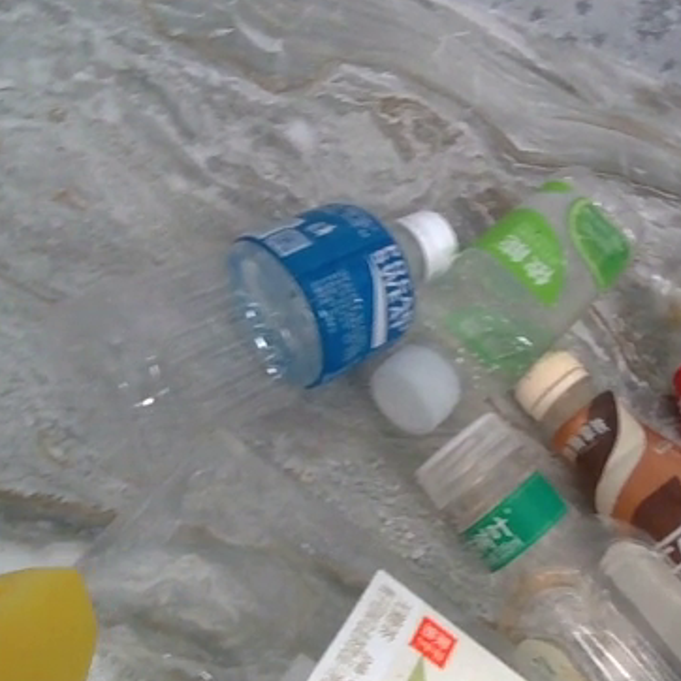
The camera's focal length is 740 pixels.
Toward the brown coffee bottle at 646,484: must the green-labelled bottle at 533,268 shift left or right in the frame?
Right.

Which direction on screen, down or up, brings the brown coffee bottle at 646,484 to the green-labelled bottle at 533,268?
Up.

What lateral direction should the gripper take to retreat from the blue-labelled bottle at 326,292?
Right.

